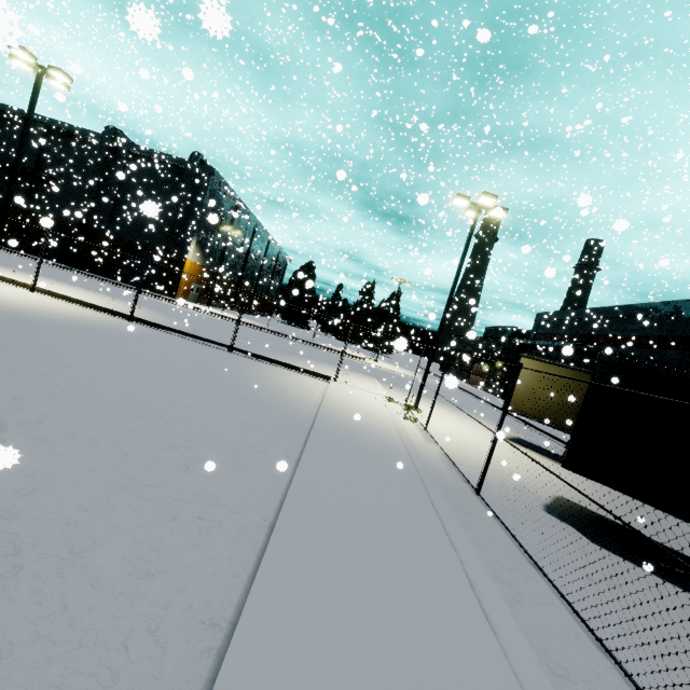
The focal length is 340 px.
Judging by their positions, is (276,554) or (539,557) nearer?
(276,554)

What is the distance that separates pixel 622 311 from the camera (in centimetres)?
2767

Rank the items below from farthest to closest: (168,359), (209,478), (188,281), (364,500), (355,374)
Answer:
(188,281) → (355,374) → (168,359) → (364,500) → (209,478)

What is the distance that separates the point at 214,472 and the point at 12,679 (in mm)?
3136

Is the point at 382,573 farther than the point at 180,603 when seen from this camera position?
Yes

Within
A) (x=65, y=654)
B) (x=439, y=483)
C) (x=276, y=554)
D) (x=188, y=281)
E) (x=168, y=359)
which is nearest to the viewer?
(x=65, y=654)

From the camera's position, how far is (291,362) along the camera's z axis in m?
18.2

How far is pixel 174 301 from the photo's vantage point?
38281mm

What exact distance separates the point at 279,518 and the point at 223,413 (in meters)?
4.17

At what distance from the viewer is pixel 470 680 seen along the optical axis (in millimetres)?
2922

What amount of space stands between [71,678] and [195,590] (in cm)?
101

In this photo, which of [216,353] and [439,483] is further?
[216,353]

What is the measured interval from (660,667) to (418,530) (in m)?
2.94

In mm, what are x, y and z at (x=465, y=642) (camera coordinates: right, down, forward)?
(1152, 2847, 3307)

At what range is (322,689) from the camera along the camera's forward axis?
2494mm

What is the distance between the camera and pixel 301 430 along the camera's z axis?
842 centimetres

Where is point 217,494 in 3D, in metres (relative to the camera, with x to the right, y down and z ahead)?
(-1.76, 2.06, 4.75)

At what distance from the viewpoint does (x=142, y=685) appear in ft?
7.57

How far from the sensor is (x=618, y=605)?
16.5 feet

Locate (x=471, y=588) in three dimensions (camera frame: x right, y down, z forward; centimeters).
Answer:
(153, 293, 416)

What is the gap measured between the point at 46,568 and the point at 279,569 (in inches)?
78.5

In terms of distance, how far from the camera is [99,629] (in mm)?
2576

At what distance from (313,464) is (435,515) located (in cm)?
226
